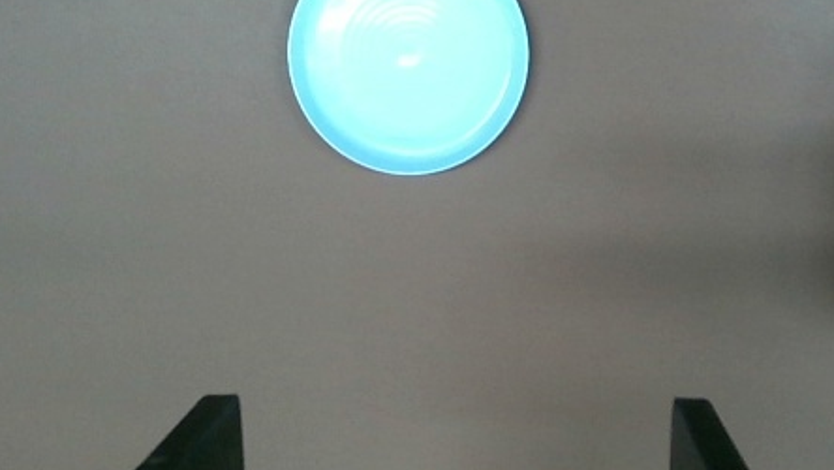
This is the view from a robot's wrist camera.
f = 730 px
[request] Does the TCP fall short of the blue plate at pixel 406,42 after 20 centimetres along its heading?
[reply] yes
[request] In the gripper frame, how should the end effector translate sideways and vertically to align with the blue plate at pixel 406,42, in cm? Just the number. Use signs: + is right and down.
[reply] -6.5, -12.1
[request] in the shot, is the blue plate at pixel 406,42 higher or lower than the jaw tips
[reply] higher
